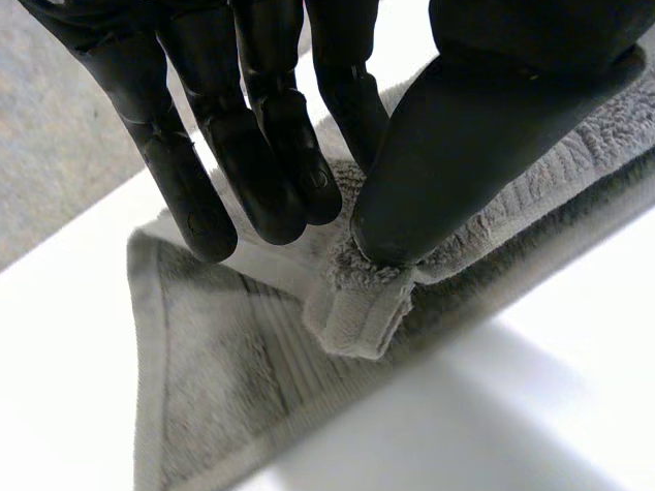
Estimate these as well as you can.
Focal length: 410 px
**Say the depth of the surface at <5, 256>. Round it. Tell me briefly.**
About 58 cm from the camera.

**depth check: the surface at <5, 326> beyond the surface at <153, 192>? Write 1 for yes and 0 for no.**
0

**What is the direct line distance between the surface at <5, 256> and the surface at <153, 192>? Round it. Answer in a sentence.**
That's roughly 24 cm.

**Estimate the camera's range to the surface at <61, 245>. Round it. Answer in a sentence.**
The depth is 56 cm.

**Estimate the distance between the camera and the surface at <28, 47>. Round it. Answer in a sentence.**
It's roughly 53 cm from the lens.

